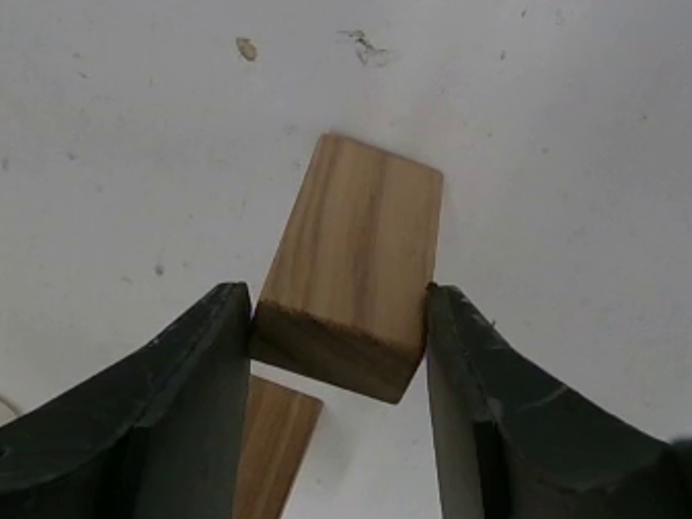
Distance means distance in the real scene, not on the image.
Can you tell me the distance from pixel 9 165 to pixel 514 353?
0.519 ft

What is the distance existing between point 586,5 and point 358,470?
5.86 inches

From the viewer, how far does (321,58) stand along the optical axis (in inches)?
6.86

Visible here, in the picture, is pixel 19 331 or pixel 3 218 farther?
pixel 19 331

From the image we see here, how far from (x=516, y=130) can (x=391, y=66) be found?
0.100ft

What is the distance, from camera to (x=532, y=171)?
17.6cm

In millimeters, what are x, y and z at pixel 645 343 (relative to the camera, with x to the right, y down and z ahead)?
(72, 20, 193)

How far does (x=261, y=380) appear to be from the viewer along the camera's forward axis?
0.753 feet

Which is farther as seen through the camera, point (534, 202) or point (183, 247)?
point (183, 247)

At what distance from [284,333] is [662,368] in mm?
104

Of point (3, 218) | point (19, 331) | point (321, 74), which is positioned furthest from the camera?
point (19, 331)

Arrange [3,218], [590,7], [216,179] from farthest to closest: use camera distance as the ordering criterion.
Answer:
[3,218], [216,179], [590,7]

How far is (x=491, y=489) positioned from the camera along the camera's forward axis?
0.230ft

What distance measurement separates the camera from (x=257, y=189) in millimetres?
197

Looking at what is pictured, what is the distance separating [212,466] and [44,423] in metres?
0.033

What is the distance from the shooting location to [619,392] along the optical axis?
0.203m

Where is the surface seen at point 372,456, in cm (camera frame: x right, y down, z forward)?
(0.8, 5.7, 23.7)

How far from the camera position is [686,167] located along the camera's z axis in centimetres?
16.7

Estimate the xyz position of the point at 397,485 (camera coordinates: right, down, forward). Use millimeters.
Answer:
(15, 66, 241)

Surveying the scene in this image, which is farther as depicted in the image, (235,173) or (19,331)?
(19,331)

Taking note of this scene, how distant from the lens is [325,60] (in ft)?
0.572

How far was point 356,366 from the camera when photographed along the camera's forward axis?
5.66 inches

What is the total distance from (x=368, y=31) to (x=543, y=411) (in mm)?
106
